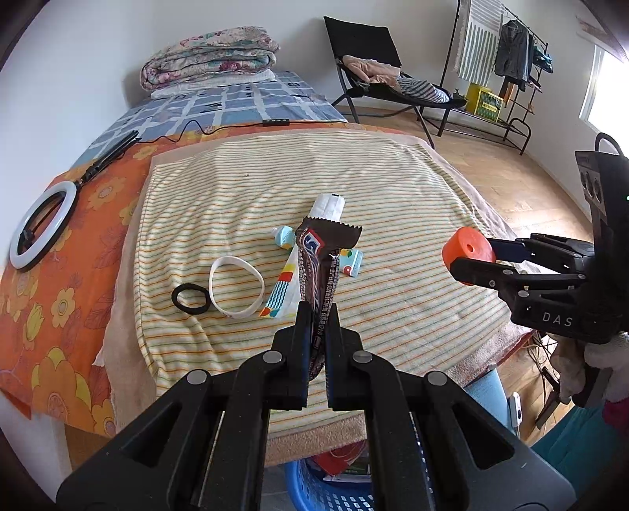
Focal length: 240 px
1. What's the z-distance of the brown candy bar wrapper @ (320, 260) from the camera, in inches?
4.4
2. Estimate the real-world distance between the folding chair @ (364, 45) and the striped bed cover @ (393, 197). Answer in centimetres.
155.4
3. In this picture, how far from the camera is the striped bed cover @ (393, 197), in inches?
14.3
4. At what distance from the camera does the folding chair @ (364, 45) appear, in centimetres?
119.1
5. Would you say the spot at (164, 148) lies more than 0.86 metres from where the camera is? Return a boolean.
False
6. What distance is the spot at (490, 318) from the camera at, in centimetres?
24.0
